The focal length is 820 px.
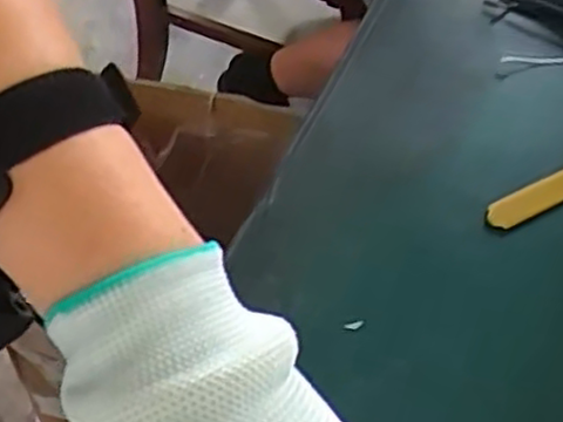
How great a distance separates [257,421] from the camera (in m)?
0.220

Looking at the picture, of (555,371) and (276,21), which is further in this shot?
(276,21)

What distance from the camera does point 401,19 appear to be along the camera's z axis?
2.164ft

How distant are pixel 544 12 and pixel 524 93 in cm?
7.9

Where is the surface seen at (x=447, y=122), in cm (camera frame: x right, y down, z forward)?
(11.8, -6.4, 60.5)

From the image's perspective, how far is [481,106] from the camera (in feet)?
2.021

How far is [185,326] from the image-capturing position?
225mm

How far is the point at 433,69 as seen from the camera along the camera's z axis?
637mm

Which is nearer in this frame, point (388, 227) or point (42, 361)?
point (388, 227)

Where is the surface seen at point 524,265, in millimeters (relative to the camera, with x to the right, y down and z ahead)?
(152, 34, 539)

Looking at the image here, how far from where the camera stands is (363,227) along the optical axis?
1.837ft

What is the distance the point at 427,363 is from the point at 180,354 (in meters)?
0.324

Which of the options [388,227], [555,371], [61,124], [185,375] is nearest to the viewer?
[185,375]

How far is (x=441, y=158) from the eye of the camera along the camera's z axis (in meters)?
0.590

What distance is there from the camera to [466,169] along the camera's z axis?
0.587 metres

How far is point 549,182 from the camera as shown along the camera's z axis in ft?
1.862

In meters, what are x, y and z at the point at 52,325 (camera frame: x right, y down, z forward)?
(-0.067, 0.034, 0.233)

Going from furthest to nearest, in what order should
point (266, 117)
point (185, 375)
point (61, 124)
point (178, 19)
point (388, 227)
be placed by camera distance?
point (178, 19)
point (266, 117)
point (388, 227)
point (61, 124)
point (185, 375)

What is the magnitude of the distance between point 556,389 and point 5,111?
0.377 meters

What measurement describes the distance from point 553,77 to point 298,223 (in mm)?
236

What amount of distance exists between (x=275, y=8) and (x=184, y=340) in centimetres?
156.4

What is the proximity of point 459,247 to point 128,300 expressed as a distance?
367 mm
